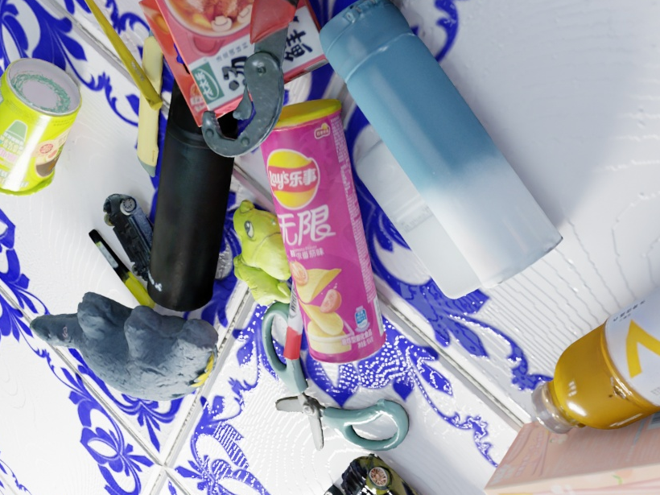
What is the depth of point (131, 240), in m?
0.790
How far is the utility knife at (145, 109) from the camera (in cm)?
71.0
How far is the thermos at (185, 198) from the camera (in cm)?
70.4
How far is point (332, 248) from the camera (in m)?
0.575
